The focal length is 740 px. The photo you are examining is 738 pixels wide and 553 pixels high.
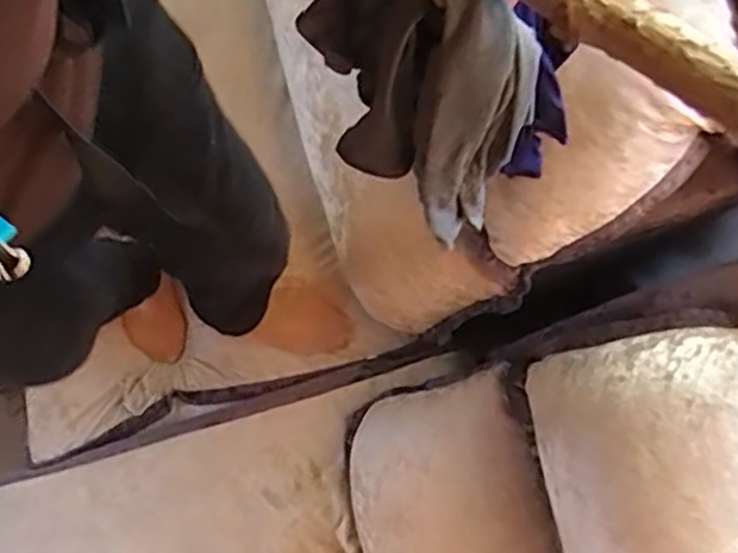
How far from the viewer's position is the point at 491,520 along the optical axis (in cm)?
87.5

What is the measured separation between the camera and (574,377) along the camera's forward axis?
76.7 cm

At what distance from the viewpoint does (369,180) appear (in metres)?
0.933

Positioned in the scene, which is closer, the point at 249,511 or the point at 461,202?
the point at 461,202

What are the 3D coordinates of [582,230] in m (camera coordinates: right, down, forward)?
(0.217, -0.047, 0.740)

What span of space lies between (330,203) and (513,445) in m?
0.408

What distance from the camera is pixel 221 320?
1018 millimetres

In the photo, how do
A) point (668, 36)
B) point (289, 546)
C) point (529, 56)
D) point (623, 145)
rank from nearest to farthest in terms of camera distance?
point (668, 36), point (529, 56), point (623, 145), point (289, 546)

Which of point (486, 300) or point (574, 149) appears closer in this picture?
point (574, 149)

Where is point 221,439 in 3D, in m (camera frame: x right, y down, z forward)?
(-0.212, 0.234, 1.105)

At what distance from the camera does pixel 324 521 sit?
1.054m

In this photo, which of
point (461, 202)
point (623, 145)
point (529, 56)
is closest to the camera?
point (529, 56)

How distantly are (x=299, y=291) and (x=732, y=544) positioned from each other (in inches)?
27.38

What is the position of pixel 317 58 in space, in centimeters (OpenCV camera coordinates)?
(-6.9, -29.3, 98.0)

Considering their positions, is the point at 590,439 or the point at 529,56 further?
the point at 590,439

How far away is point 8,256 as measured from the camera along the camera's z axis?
40.5 cm

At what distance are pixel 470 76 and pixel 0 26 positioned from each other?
0.826 feet

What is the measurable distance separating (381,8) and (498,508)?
631mm

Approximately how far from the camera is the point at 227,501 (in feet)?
3.541

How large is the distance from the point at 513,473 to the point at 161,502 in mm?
511

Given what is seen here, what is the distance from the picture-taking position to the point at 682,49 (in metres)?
0.304

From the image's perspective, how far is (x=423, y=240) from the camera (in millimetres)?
908

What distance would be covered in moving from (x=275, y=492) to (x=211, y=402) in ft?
0.572
